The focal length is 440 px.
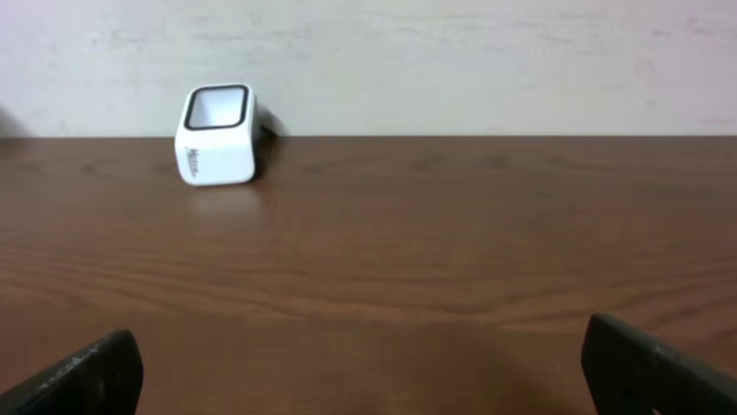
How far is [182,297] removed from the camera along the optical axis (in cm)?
34.6

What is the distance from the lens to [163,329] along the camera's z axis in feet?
1.042

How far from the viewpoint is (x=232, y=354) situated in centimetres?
29.7

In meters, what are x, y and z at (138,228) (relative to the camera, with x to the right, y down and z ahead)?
(-0.235, 0.021, 0.433)

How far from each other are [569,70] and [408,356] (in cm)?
41.6

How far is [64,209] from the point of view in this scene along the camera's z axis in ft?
1.538

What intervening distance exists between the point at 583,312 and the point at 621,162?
0.881 ft

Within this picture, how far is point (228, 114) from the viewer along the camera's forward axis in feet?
1.638

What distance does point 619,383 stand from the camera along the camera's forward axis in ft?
0.275

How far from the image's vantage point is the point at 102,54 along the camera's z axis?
1.867 ft

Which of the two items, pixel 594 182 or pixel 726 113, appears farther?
pixel 726 113

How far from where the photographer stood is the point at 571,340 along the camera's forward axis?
0.968ft

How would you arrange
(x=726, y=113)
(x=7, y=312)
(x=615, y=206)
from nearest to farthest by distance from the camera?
(x=7, y=312) < (x=615, y=206) < (x=726, y=113)

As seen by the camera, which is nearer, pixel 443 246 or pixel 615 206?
pixel 443 246

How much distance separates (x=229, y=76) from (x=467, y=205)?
1.172ft

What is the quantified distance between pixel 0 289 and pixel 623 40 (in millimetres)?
682

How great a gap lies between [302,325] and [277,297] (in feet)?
0.125

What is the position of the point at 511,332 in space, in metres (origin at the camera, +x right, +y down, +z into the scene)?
(0.098, 0.086, 0.304)

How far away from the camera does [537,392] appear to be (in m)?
0.264

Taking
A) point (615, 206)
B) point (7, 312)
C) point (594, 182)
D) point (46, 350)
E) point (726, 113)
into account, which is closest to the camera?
point (46, 350)

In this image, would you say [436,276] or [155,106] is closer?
[436,276]

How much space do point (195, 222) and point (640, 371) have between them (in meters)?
0.426

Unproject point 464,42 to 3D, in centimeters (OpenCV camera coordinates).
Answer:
(11.5, -19.8, 52.1)
